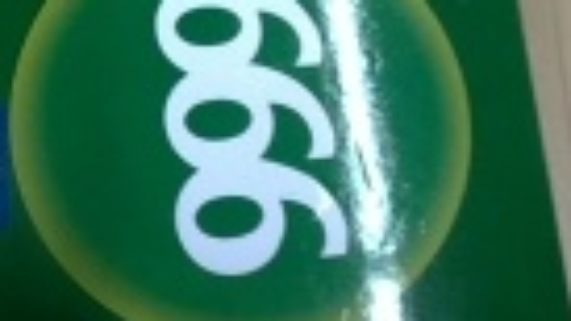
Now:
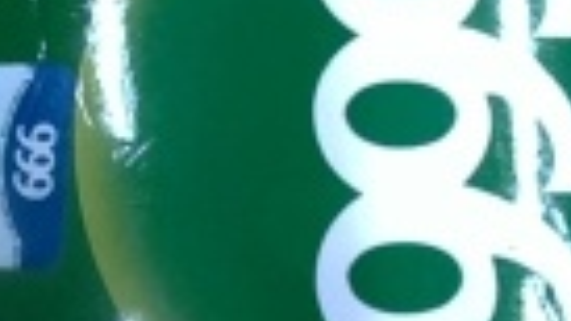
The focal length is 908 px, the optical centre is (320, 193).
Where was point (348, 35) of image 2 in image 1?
moved
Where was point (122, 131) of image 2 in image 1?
moved
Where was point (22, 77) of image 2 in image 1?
moved
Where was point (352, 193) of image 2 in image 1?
moved
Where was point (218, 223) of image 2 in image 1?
moved
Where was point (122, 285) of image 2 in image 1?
moved
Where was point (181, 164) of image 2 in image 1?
moved
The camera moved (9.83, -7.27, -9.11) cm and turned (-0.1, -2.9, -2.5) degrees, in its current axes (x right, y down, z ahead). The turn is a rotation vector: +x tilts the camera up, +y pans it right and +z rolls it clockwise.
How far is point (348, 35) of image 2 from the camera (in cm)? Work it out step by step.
Match in image 1: it moved, so can't triangulate
Depth: about 7.6 cm
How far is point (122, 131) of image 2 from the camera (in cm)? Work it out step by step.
Match in image 1: it moved, so can't triangulate
Depth: about 7.5 cm
